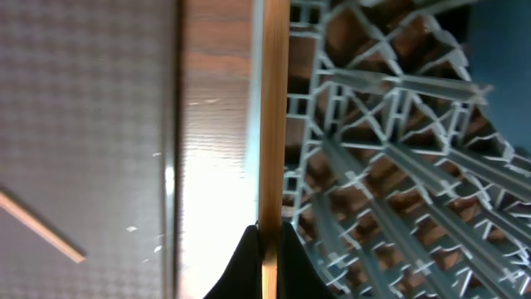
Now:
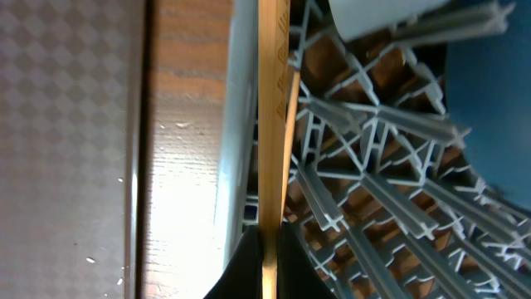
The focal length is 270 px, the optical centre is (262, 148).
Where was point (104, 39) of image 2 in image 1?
[139, 23]
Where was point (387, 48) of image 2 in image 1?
[408, 17]
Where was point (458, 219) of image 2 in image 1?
[484, 188]
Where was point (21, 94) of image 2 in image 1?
[70, 77]
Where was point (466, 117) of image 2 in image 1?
[491, 78]
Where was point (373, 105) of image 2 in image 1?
[395, 74]
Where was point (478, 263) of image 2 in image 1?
[506, 234]
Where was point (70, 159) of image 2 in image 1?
[113, 135]
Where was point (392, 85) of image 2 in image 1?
[414, 54]
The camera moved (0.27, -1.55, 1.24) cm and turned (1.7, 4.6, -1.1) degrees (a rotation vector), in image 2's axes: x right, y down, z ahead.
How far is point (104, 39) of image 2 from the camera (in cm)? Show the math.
In image 1: (139, 23)
Lens distortion: small
Without the rotation = (139, 23) rotated by (-1.7, -4.6, 1.1) degrees = (116, 25)
Shift in y = 25 - 39 = -14 px
Pixels from centre = 25 - 148 = -123 px
Depth = (focal length × move down - pixels from centre × move ahead) / shift = (270 × (-1.55) - (-123) × 1.24) / (-14) = (-418.5 - (-152.52)) / (-14) = -265.98 / (-14) = 19.0 cm
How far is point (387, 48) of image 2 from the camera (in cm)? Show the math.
In image 1: (408, 17)
Lens distortion: small
Without the rotation = (408, 17) rotated by (-1.7, -4.6, 1.1) degrees = (382, 34)
Shift in y = 34 - 48 = -14 px
Pixels from centre = 34 - 148 = -114 px
Depth = (focal length × move down - pixels from centre × move ahead) / shift = (270 × (-1.55) - (-114) × 1.24) / (-14) = (-418.5 - (-141.36)) / (-14) = -277.14 / (-14) = 19.8 cm
